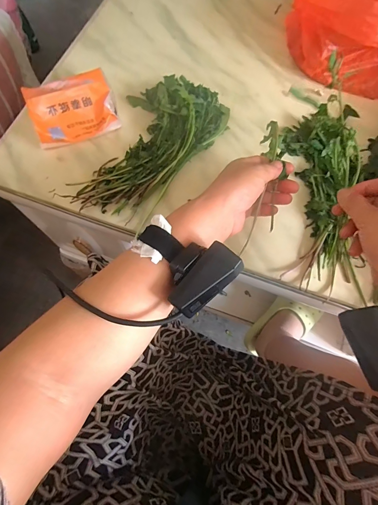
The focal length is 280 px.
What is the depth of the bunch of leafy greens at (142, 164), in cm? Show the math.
Opposite edges: (193, 83), (80, 209)
Real size ≈ 26.0 cm
Size in pixels = √((193 - 80)² + (209 - 83)²) = 169 px
Distance = focal length · real size / size in pixels = 280 · 26.0 / 169 = 43.1 cm
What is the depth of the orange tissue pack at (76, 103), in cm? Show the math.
Opposite edges: (30, 118), (111, 94)
Real size ≈ 13.2 cm
Size in pixels = √((111 - 30)² + (118 - 94)²) = 84 px
Distance = focal length · real size / size in pixels = 280 · 13.2 / 84 = 44.0 cm
